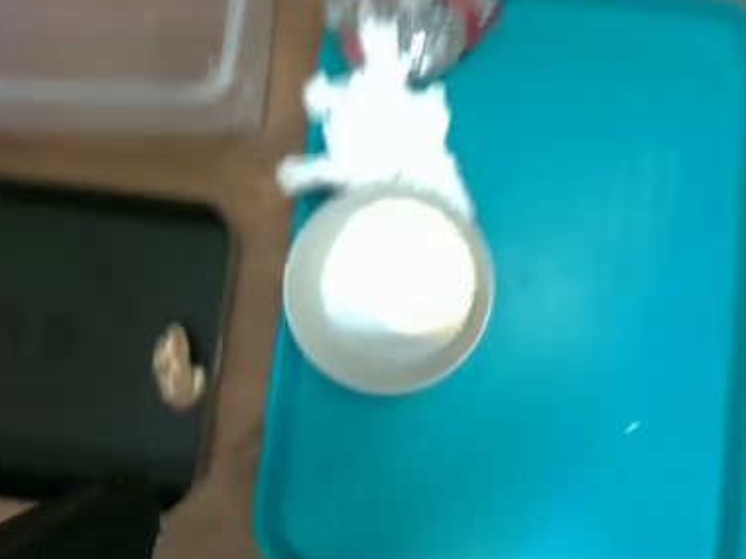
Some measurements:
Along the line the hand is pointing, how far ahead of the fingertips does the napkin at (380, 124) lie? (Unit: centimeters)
About 32.3 cm, forward only.
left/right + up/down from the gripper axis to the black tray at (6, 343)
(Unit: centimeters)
The alignment correction needed for the black tray at (6, 343) in the gripper frame is 29.2 cm left and 14.8 cm down.
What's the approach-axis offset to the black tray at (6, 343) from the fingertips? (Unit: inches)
Still 10.8 in.
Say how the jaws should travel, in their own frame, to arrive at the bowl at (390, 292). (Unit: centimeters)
The hand-frame displacement from the fingertips to the bowl at (390, 292) is 4.4 cm left, 11.6 cm down and 28.5 cm forward.
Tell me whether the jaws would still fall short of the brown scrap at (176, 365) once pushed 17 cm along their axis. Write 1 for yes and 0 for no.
1
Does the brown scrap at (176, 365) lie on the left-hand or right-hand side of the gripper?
Pretty sure it's left.
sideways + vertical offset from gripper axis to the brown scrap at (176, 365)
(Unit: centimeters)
The gripper should go 17.0 cm left and 14.5 cm down.
